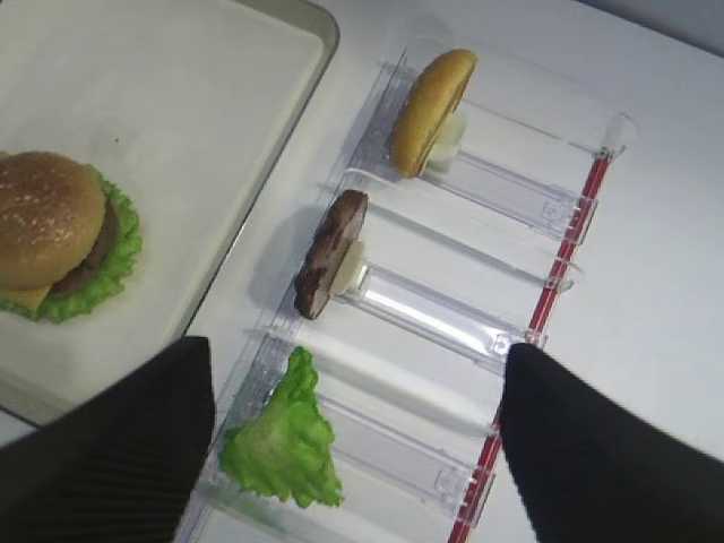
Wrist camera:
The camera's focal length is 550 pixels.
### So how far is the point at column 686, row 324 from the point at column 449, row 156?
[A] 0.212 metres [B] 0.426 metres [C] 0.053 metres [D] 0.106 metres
A

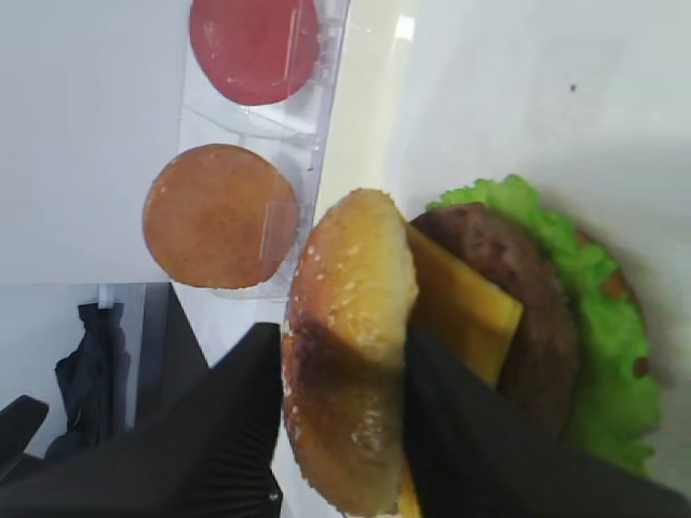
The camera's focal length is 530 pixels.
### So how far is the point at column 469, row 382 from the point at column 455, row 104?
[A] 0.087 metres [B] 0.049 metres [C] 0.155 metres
C

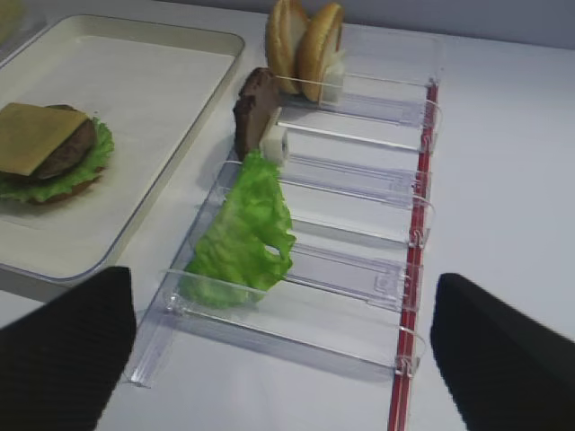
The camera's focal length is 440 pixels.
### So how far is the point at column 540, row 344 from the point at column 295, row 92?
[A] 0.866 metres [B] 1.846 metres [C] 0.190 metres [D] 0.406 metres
D

